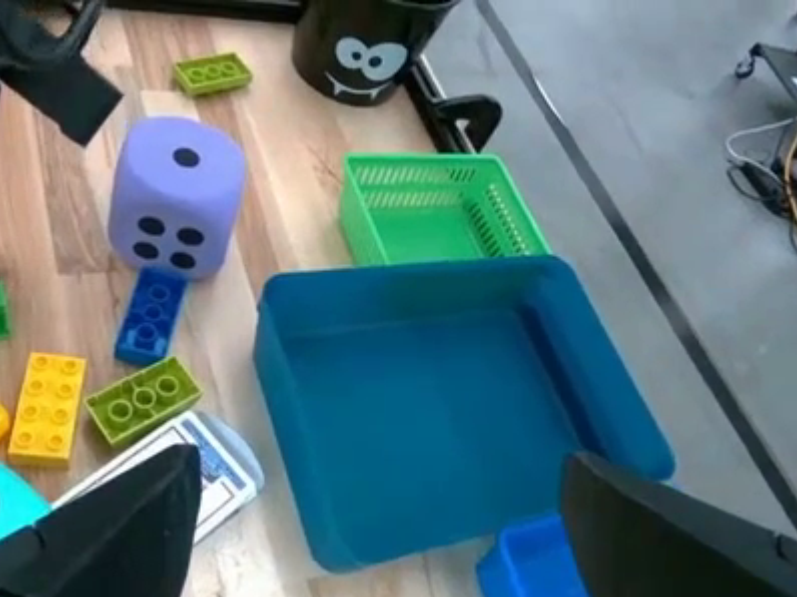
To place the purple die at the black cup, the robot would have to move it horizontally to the right in the image.
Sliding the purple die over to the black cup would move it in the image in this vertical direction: up.
